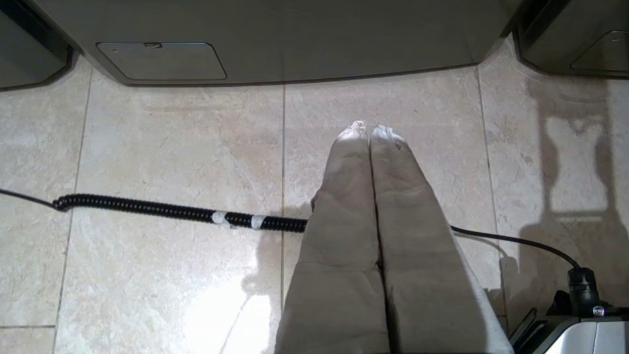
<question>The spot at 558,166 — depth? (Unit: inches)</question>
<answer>26.7</answer>
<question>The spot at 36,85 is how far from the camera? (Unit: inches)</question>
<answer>28.9</answer>
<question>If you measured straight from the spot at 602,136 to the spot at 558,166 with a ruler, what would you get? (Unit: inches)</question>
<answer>3.7</answer>
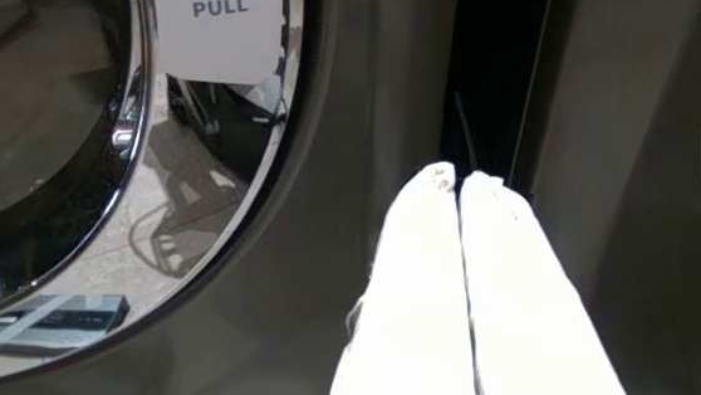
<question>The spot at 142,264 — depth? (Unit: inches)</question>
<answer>17.3</answer>
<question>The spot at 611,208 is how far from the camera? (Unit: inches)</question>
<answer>17.1</answer>
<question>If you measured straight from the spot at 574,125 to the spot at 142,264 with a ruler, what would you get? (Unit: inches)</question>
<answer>9.3</answer>
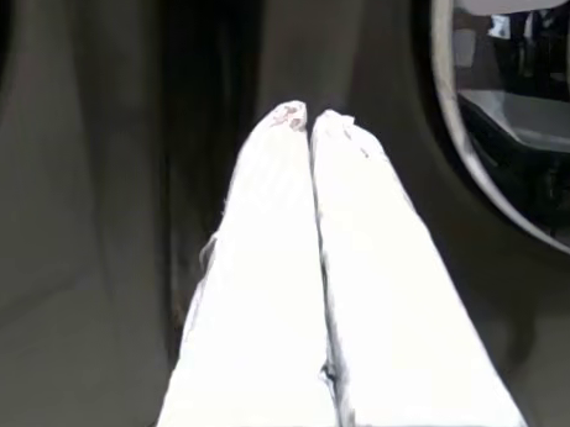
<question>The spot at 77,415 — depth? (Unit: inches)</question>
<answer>27.0</answer>
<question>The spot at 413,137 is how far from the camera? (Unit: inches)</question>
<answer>17.4</answer>
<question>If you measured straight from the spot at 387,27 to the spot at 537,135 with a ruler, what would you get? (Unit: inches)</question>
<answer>4.4</answer>
